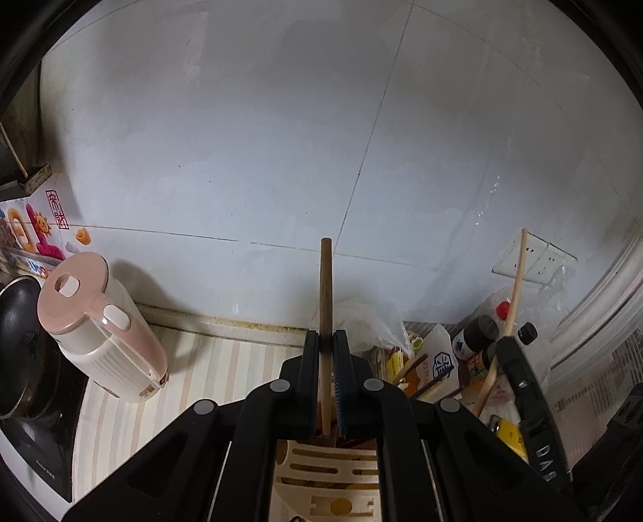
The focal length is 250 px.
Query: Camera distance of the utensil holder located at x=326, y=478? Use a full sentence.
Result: The utensil holder located at x=326, y=478 has a depth from the camera of 15.4cm.
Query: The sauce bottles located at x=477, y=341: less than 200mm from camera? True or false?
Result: false
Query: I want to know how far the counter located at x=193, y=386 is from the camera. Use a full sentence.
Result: The camera is separated from the counter located at x=193, y=386 by 35.4cm.
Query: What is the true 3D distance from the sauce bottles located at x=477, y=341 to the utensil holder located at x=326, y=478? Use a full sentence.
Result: The estimated distance from the utensil holder located at x=326, y=478 to the sauce bottles located at x=477, y=341 is 34.8cm.
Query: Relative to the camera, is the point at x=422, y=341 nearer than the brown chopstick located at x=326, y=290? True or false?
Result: false
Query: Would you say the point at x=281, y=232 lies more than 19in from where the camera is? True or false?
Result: false
